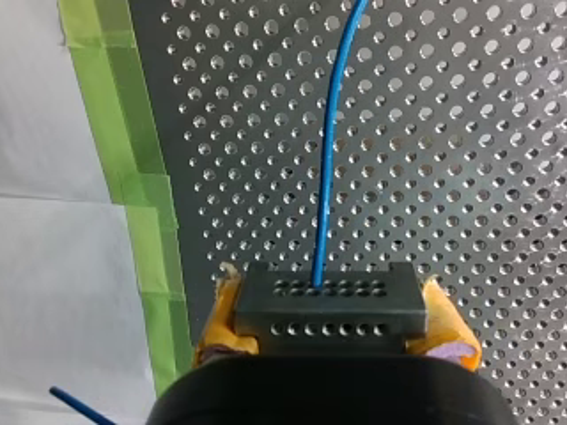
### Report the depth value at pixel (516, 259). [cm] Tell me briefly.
It's about 38.6cm away.

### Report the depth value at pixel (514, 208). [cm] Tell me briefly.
It's about 37.0cm away.

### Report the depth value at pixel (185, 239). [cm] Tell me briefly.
It's about 43.5cm away.

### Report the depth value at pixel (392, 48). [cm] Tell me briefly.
It's about 34.4cm away.

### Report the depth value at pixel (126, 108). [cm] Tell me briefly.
It's about 39.7cm away.

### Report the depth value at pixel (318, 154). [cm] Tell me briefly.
It's about 38.2cm away.

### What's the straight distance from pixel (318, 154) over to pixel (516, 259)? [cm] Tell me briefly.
It comes to 16.7cm.

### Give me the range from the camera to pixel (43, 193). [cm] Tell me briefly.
Looks like 44.5cm.

